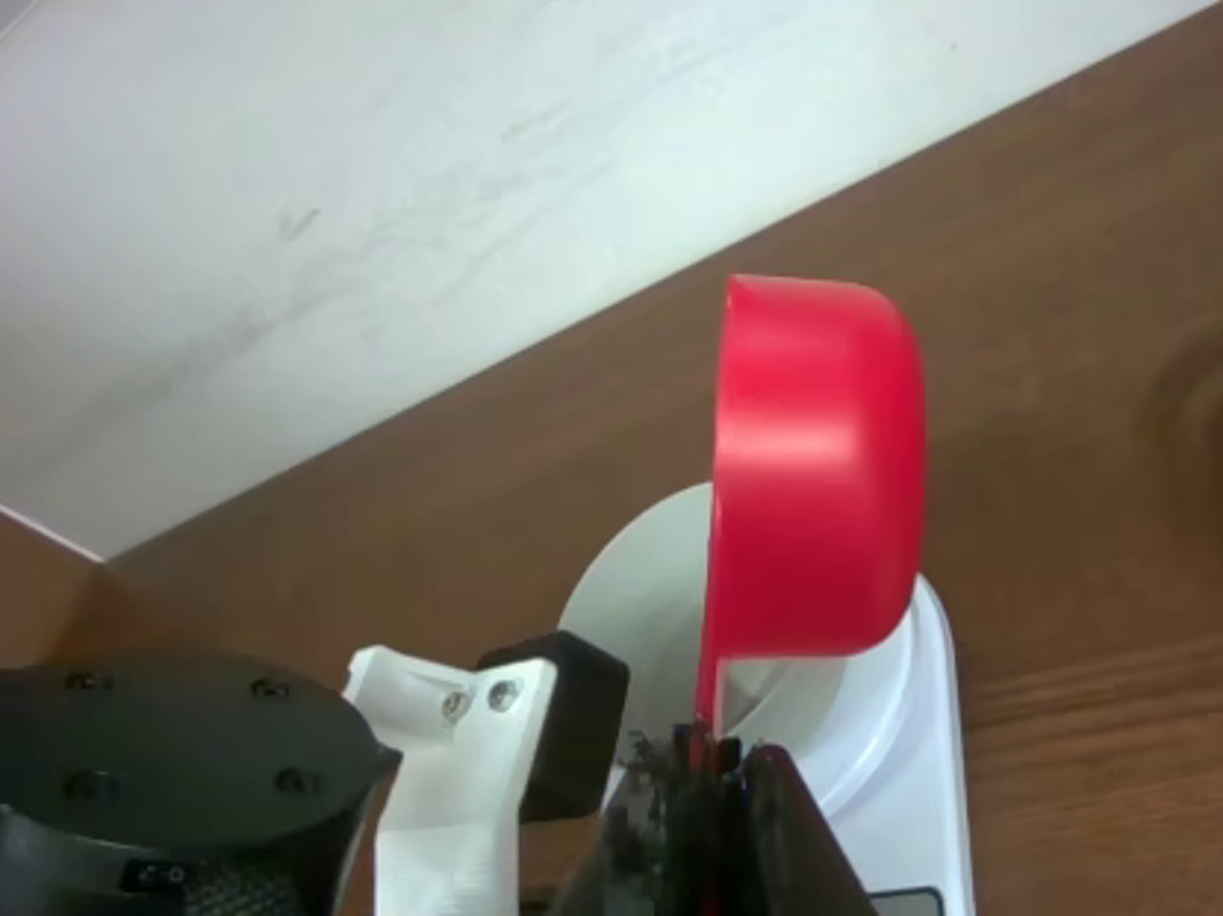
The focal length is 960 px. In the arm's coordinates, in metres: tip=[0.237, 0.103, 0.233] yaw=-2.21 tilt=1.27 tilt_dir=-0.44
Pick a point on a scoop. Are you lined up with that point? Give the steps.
Scoop: pixel (808, 487)
Going straight down, the gripper lands: below the image
Error right in the image ≈ 0.013 m
Error up in the image ≈ 0.031 m
Image right, in the arm's axes = (cos(yaw), sin(yaw)) = (cos(-2.21), sin(-2.21)) = (-0.597, -0.803)
Image up, in the arm's axes = (-sin(yaw), cos(yaw)) = (0.803, -0.597)
Move = error right × image right + error up × image up = 0.013 × (-0.597, -0.803) + 0.031 × (0.803, -0.597) = (0.017, -0.029) m
Target = tip + move = (0.237, 0.103) + (0.017, -0.029) = (0.254, 0.074) m
Distance to move = √(0.017² + (-0.029)²) = 0.034 m
Lined up (within 0.02 m)? 0.034 ≥ 0.02, so no
